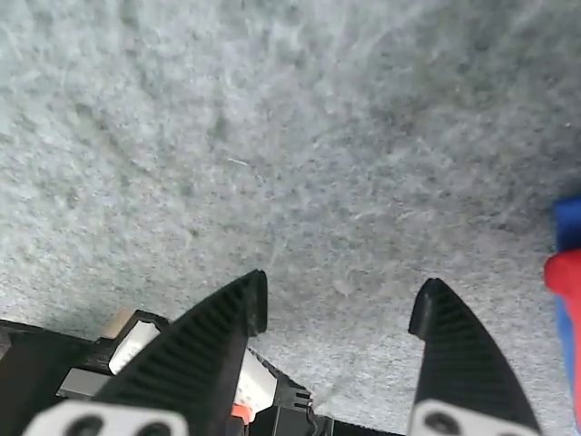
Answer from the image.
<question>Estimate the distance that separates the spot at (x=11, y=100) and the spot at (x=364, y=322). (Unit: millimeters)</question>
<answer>180</answer>
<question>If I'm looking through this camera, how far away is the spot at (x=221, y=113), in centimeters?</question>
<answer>14.1</answer>
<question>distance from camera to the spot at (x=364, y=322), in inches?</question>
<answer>8.2</answer>
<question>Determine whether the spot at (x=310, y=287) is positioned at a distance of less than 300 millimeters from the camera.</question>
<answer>Yes.</answer>
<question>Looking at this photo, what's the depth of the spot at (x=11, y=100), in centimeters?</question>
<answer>15.4</answer>
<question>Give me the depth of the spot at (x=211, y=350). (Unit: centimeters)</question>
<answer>9.8</answer>
